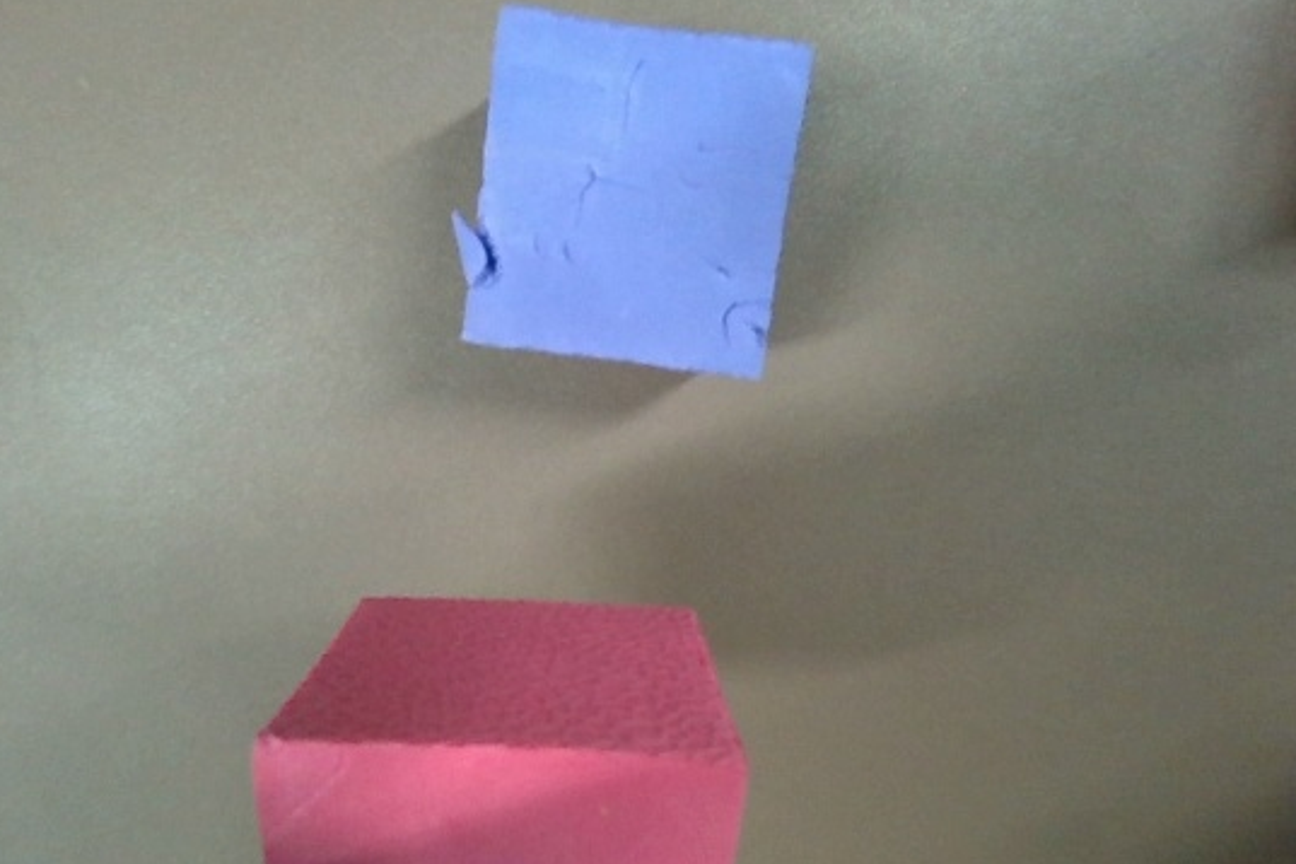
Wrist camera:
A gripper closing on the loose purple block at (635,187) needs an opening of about 59 millimeters.
